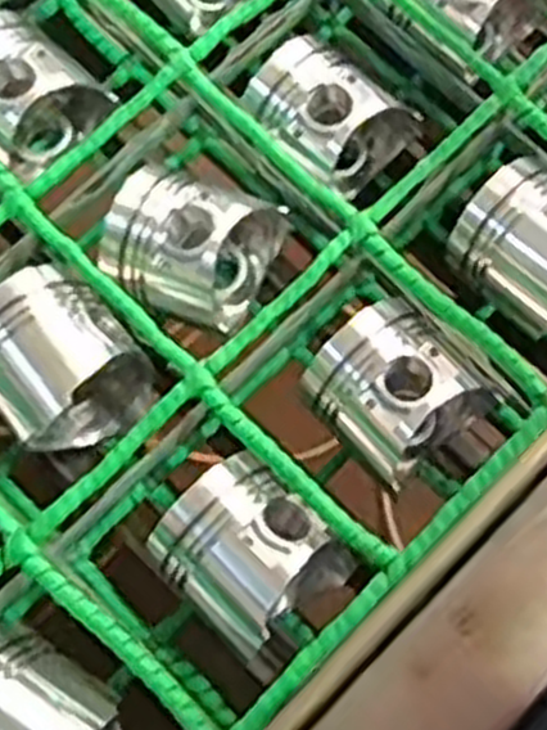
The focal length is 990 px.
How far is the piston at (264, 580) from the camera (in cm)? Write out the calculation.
Edge pixels: (169, 507), (301, 646)
Actual span ≈ 11.4 cm
Apparent span = √((301 - 169)² + (646 - 507)²) = 192 px
Depth = focal length · actual span / apparent span = 990 · 11.4 / 192 = 58.8 cm
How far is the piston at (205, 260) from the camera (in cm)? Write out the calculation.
Edge pixels: (105, 215), (265, 279)
Actual span ≈ 10.8 cm
Apparent span = √((265 - 105)² + (279 - 215)²) = 172 px
Depth = focal length · actual span / apparent span = 990 · 10.8 / 172 = 62.2 cm
